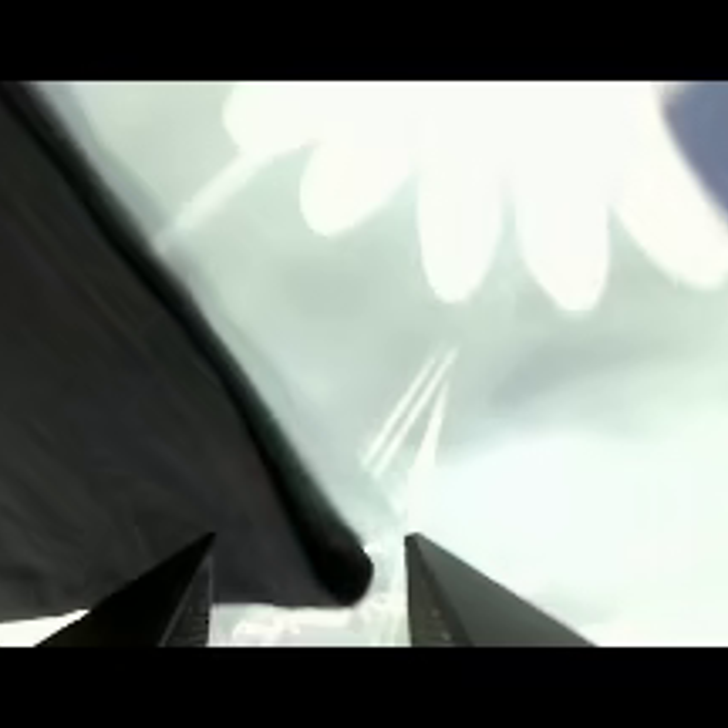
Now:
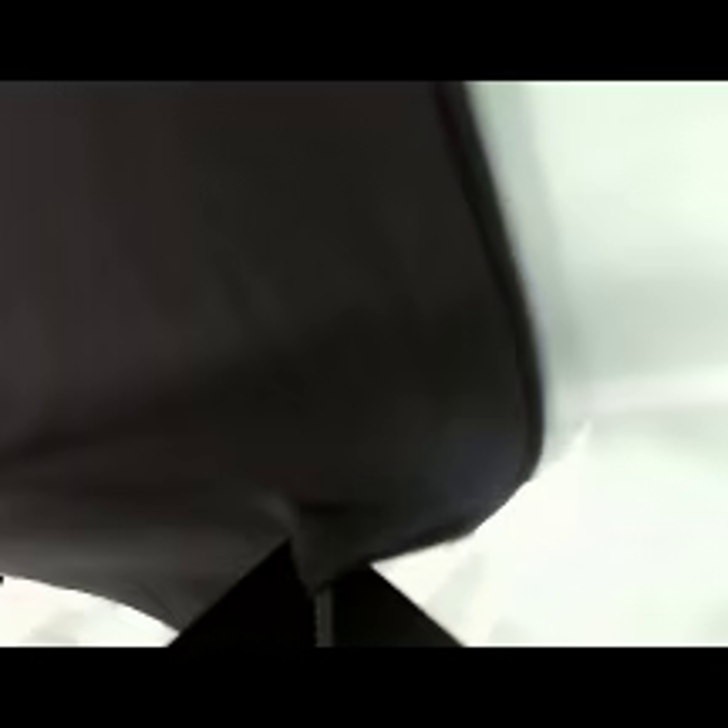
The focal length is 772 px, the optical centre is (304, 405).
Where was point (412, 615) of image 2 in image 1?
on the gripper
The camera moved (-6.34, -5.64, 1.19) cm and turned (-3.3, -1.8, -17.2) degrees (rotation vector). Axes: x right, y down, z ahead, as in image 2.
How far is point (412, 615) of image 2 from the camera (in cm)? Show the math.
Match in image 1: it moves with the camera, so can't triangulate
Depth by eye ≈ 14.3 cm
